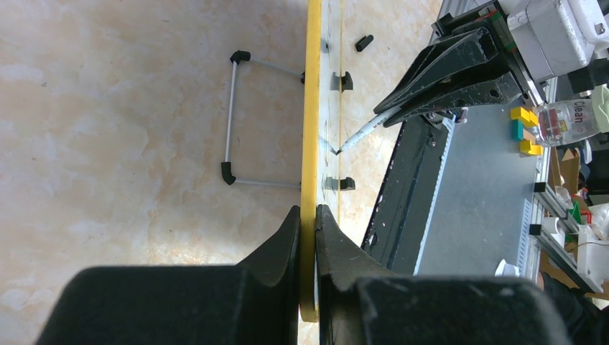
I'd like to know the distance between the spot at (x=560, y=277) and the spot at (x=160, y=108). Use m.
1.150 metres
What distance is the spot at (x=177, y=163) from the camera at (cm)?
31.6 centimetres
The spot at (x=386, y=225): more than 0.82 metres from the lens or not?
No
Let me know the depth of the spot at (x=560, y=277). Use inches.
36.1 inches
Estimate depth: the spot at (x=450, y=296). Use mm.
32 millimetres
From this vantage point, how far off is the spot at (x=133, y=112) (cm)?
29.8 centimetres
